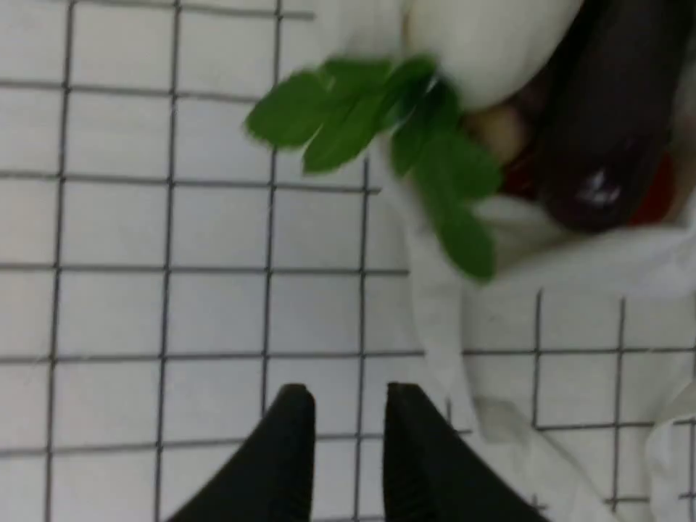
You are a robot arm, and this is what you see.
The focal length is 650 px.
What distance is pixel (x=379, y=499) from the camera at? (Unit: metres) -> Around 0.320 metres.
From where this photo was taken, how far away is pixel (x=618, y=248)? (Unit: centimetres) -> Around 25.6 centimetres.
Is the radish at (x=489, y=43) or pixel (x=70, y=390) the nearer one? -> The radish at (x=489, y=43).
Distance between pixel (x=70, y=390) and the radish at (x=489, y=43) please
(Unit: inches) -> Around 9.0 inches.
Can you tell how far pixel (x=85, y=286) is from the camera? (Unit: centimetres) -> Around 29.4 centimetres.
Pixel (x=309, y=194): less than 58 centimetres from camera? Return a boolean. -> True
